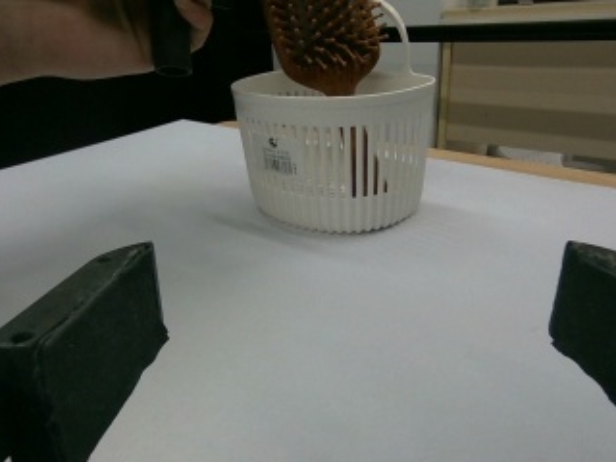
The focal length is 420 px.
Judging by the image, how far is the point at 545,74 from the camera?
4.011 ft

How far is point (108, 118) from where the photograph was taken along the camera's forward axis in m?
1.149

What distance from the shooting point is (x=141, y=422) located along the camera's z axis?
0.585 ft

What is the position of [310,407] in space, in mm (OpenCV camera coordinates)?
(1, 76, 179)

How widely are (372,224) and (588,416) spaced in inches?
6.99

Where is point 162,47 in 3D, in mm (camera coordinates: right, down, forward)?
(-94, -119, 273)

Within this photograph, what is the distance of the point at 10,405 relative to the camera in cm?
6.1

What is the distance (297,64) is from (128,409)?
25.8 centimetres

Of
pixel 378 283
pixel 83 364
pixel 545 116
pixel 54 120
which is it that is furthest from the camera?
pixel 545 116

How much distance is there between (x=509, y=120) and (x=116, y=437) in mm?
1463

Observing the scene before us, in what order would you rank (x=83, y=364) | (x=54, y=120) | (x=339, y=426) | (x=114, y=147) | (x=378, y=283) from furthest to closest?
1. (x=54, y=120)
2. (x=114, y=147)
3. (x=378, y=283)
4. (x=339, y=426)
5. (x=83, y=364)

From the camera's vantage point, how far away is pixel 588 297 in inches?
3.11

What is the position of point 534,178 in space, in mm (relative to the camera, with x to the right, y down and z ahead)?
(212, -50, 385)

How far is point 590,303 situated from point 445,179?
333 mm

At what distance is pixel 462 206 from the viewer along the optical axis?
0.343m

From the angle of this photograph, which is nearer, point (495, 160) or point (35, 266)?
point (35, 266)

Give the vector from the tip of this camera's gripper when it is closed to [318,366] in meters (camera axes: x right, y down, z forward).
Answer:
(-0.007, 0.058, 0.087)

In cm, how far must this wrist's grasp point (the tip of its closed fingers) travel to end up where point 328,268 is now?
16.4

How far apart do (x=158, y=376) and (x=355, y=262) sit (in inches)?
5.39

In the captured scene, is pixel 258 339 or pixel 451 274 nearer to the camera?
pixel 258 339

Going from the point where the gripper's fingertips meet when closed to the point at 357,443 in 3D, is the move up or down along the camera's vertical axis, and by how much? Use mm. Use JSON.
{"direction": "down", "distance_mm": 76}

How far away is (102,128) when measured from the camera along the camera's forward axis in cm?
113.8

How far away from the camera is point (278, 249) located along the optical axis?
0.302 meters

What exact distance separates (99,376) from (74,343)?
10 millimetres

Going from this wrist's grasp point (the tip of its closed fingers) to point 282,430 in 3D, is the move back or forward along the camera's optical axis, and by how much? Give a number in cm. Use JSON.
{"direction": "forward", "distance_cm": 5.8}

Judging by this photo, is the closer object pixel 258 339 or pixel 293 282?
pixel 258 339

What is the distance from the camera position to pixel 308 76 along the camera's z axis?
0.325 metres
